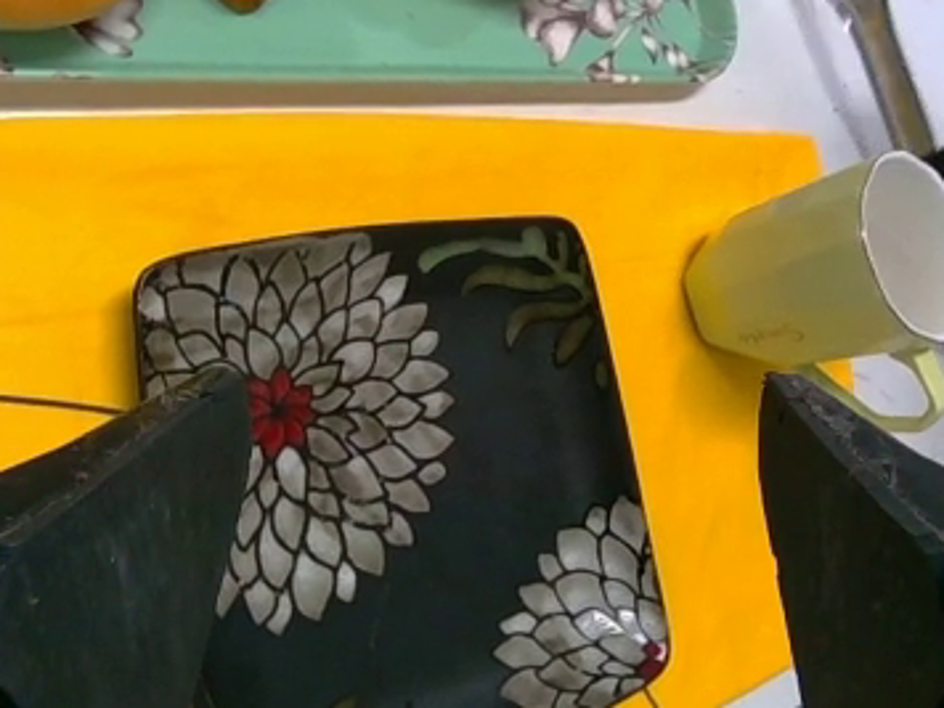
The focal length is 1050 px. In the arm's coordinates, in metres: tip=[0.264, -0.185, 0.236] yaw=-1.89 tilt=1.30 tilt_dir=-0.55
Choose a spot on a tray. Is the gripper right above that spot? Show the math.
Tray: at (441, 547)
Going straight down, the gripper lands at: (61, 515)
Offset right in the picture ≈ 0.133 m
Offset up in the picture ≈ -0.002 m
Picture right, in the arm's axes = (cos(yaw), sin(yaw)) = (cos(-1.89), sin(-1.89)) = (-0.314, -0.949)
Picture up, in the arm's axes = (-sin(yaw), cos(yaw)) = (0.949, -0.314)
Move = offset right × picture right + offset up × picture up = 0.133 × (-0.314, -0.949) + (-0.002) × (0.949, -0.314) = (-0.044, -0.126) m
Target = tip + move = (0.264, -0.185) + (-0.044, -0.126) = (0.220, -0.311) m
Length of the move = √((-0.044)² + (-0.126)²) = 0.133 m
Lined up (within 0.02 m)? 0.133 ≥ 0.02, so no
